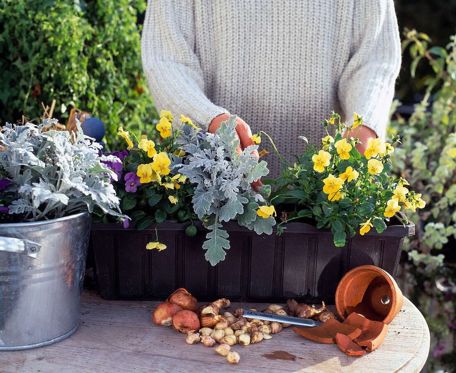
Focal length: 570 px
**What is the real-world size of the plastic planter box at its longest?
1) 559 mm 2) 933 mm**
1

**Compute the depth of the silver dusty miller plant seen at 223,185 in camera coordinates.
1) 665 mm 2) 967 mm**
2

**What's the actual width across the silvery lobed leaf seen at 215,243?
1) 14 mm 2) 45 mm 3) 31 mm 4) 21 mm**
2

